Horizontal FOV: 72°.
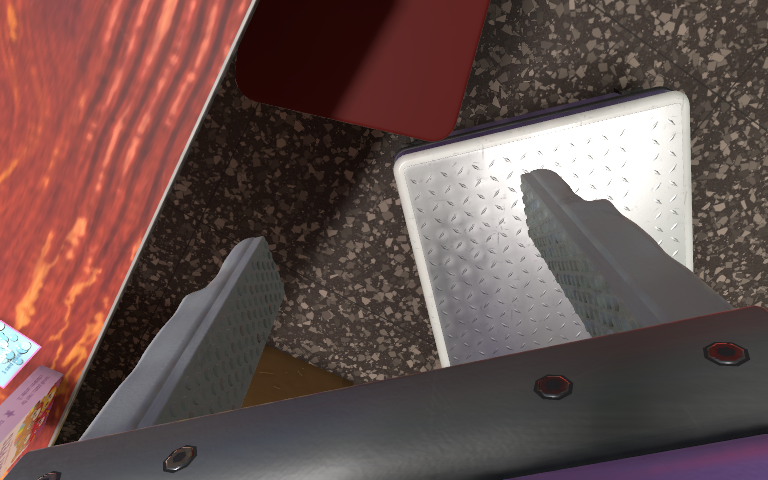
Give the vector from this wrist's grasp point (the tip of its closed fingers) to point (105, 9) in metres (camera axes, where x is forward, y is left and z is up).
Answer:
(0.151, 0.182, 0.145)

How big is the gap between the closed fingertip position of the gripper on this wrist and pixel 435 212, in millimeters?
792

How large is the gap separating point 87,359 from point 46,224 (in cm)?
12.1

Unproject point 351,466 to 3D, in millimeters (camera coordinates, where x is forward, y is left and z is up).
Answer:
(63, 4, -27)

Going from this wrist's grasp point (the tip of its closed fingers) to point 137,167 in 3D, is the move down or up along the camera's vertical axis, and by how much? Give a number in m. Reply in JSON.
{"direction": "up", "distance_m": 0.050}

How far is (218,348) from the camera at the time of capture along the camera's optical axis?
0.132 meters

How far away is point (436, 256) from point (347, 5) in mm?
519

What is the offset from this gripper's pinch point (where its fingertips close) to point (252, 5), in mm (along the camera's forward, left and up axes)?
(148, 88, 147)

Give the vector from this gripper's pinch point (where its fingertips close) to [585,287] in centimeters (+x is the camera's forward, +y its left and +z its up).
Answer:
(-6.4, -4.2, -1.2)

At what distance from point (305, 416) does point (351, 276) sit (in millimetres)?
1168

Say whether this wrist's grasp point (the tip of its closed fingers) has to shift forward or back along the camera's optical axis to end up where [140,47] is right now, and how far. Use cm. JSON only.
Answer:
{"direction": "forward", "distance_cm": 15.9}

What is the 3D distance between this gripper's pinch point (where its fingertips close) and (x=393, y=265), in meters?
1.041

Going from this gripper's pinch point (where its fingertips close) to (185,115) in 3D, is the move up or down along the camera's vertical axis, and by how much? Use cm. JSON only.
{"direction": "up", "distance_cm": 8.4}

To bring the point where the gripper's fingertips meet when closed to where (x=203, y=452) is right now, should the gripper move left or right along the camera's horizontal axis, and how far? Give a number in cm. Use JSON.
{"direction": "left", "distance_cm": 2.9}

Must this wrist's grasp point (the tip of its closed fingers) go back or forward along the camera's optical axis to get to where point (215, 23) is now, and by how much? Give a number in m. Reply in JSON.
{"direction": "forward", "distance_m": 0.153}

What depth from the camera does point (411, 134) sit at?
26.20 inches

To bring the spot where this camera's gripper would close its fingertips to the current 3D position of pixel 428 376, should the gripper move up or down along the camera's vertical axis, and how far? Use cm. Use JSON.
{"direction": "down", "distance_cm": 2.0}

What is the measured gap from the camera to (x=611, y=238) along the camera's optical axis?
11.8 cm

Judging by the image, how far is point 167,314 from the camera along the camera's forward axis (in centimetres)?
128.6

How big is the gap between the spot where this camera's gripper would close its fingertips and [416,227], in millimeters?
801
